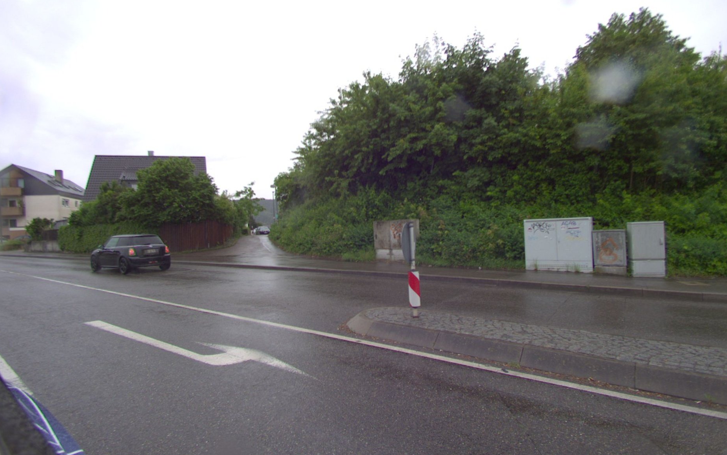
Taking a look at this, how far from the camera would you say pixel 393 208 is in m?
17.5

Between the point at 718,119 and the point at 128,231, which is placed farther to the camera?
the point at 128,231

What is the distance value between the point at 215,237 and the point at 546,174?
61.2 ft

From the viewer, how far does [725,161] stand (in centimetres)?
1405

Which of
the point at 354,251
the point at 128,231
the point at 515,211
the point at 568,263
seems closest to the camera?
the point at 568,263

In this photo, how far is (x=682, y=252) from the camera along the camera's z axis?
1106cm

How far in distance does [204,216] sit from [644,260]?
21400 millimetres

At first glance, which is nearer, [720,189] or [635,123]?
[720,189]

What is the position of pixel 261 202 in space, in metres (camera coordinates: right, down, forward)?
(-12.42, -2.96, 47.07)

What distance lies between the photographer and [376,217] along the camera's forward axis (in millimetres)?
17266

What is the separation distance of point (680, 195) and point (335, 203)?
44.0 ft

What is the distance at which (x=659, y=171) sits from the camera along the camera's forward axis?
12353mm

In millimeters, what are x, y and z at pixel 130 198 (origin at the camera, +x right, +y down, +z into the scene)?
(-13190, -1596, 21752)

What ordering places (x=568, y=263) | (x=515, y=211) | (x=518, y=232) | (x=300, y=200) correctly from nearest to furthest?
1. (x=568, y=263)
2. (x=518, y=232)
3. (x=515, y=211)
4. (x=300, y=200)

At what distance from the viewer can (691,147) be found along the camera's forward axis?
1308 centimetres

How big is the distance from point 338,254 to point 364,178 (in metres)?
4.99

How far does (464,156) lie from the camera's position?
1637 centimetres

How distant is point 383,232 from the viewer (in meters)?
15.6

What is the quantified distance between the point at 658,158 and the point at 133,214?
82.3 ft

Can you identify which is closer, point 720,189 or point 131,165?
point 720,189

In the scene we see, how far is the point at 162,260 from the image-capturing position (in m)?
13.7

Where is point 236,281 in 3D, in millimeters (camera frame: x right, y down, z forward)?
(-3777, 1548, 11509)

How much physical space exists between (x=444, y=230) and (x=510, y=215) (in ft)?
7.69
